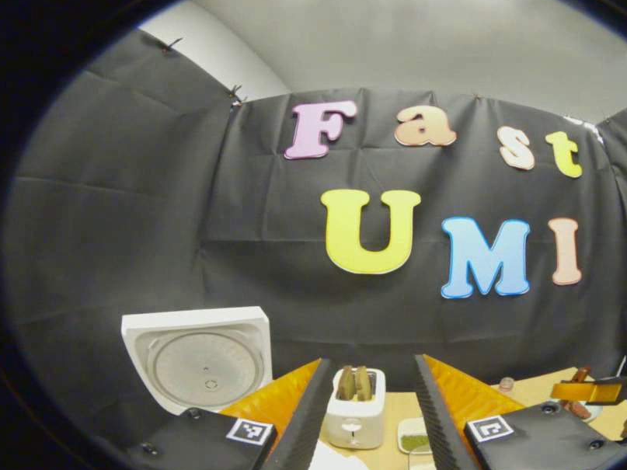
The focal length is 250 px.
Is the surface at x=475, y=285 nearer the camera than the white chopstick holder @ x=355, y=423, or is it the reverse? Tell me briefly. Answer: Going with the white chopstick holder @ x=355, y=423.
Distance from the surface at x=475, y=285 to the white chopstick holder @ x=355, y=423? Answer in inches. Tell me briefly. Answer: Roughly 26.5 inches.
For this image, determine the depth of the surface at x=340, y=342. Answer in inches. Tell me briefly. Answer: The surface at x=340, y=342 sits about 31.9 inches away.
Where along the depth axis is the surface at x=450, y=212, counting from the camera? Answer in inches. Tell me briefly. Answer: Roughly 31.3 inches.
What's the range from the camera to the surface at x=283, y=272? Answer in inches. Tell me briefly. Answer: The depth is 35.8 inches.
